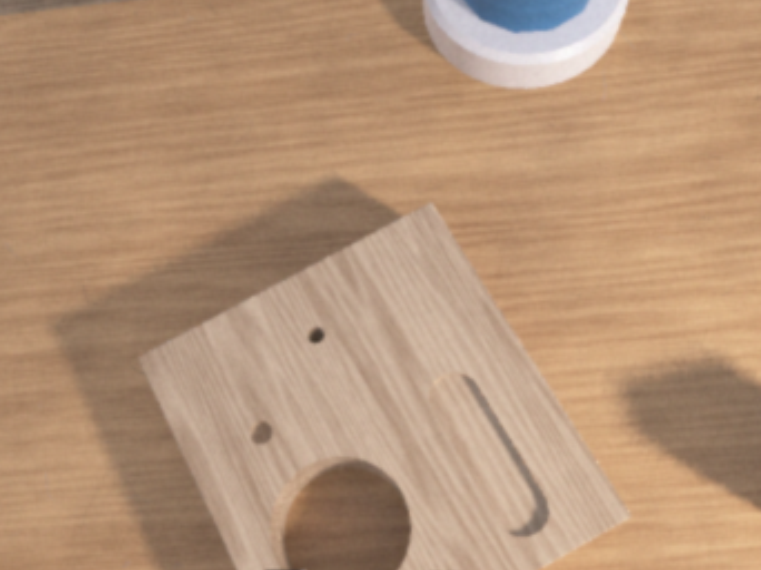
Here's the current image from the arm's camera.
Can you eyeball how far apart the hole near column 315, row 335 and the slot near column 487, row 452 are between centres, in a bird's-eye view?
0.076 m
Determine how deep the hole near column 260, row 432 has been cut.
0.004 m
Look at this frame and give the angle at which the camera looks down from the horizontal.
69 degrees
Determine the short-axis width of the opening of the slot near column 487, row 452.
0.019 m
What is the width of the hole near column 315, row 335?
0.007 m
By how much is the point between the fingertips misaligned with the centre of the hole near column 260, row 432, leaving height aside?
0.073 m
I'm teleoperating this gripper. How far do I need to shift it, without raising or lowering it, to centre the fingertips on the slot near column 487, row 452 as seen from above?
0.060 m
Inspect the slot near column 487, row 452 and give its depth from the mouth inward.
0.003 m
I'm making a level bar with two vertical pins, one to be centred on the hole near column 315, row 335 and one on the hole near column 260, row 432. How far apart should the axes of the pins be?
0.041 m
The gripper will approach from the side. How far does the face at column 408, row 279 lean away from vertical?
90 degrees
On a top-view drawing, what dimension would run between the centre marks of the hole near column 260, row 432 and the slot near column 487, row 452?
0.081 m
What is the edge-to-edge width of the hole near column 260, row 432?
0.009 m
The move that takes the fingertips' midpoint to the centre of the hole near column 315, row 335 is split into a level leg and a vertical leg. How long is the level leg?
0.097 m
